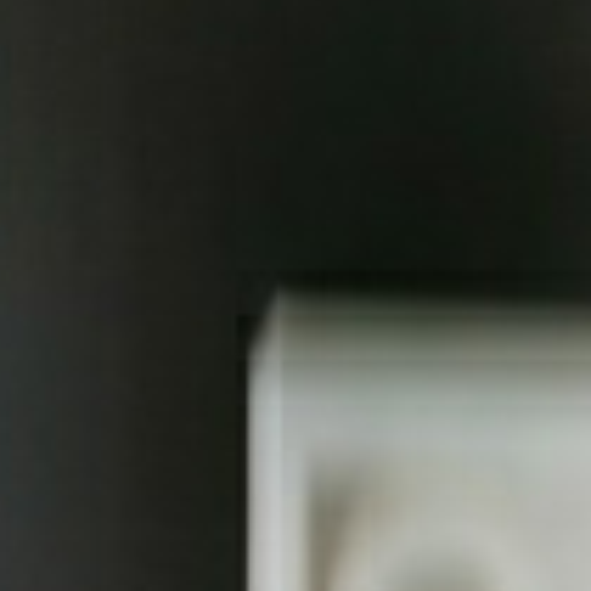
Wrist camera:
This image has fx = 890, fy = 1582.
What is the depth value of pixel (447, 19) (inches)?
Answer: 5.4 inches
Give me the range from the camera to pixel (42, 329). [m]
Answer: 0.146 meters
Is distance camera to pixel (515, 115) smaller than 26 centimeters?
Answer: yes
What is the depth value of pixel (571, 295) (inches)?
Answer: 5.4 inches
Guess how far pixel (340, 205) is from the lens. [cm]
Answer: 14.0 centimeters
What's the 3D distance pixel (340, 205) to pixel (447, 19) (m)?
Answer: 0.023 meters
